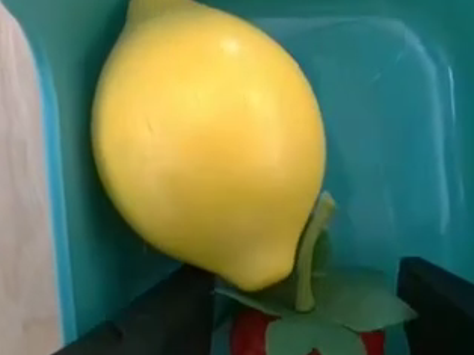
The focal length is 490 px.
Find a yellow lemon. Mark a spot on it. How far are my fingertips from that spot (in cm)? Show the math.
Where the fingertips would meet: at (311, 283), depth ~ 11.0 cm
Yellow lemon: at (207, 120), depth ~ 7.8 cm
Ahead = object depth - fingertip depth = 7.8 - 11.0 = -3.2 cm
Right of the fingertips ~ -1.9 cm
Down from the fingertips ~ -3.1 cm
Distance = sqrt(ahead**2 + right**2 + down**2) = sqrt((-3.2)**2 + (-1.9)**2 + (-3.1)**2) = 4.8 cm
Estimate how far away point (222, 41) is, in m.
0.081
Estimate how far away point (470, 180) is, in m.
0.122
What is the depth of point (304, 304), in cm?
9.9
